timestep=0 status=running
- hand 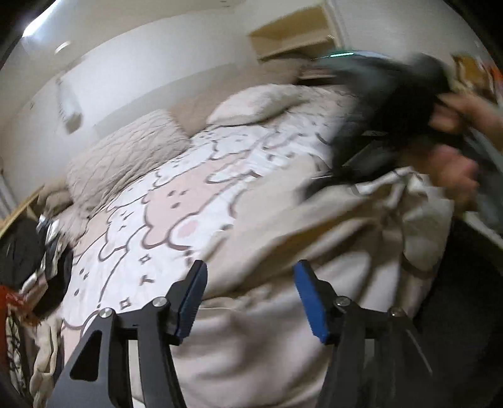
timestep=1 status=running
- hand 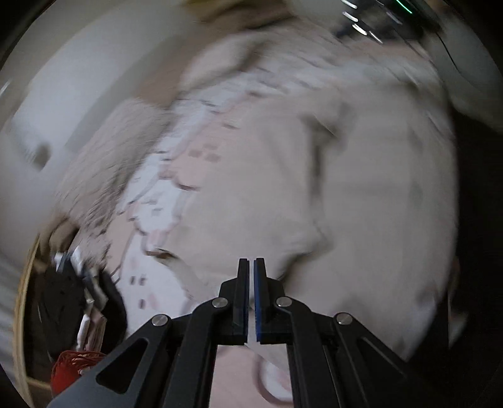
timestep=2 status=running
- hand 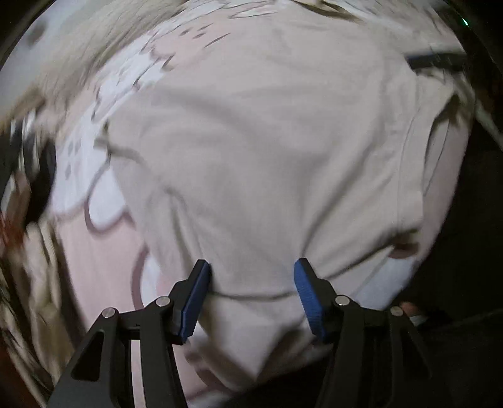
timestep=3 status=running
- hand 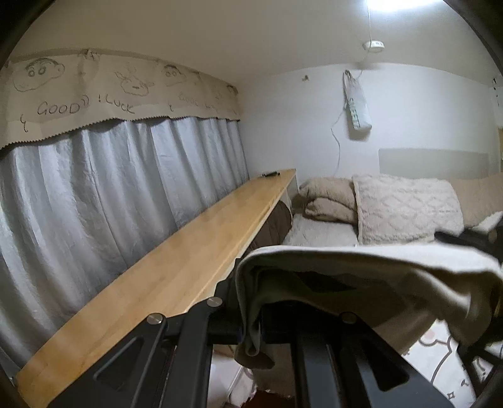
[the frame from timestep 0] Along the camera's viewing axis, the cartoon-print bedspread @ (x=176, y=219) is 383 mm out.
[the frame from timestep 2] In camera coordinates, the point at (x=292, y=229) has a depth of 124 mm.
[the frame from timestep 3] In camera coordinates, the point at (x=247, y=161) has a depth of 1277 mm.
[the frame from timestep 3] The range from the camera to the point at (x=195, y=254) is 414 mm.
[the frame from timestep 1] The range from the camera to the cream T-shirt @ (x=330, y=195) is 238 mm.
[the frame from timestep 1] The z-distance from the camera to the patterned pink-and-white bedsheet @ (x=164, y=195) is 471 mm.
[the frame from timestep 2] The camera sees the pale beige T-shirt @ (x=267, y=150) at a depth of 139 mm.
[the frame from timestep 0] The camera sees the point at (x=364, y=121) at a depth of 94 mm.
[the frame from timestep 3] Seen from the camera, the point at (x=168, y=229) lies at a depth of 631 mm.
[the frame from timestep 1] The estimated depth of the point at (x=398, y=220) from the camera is 175 mm.
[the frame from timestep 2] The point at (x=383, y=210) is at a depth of 114 mm.
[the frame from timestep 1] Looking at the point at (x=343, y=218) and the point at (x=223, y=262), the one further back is the point at (x=223, y=262).
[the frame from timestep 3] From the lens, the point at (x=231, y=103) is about 1042 mm away.
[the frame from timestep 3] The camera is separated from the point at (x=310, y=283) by 71 mm.
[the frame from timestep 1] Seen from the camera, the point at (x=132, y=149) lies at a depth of 678 mm.
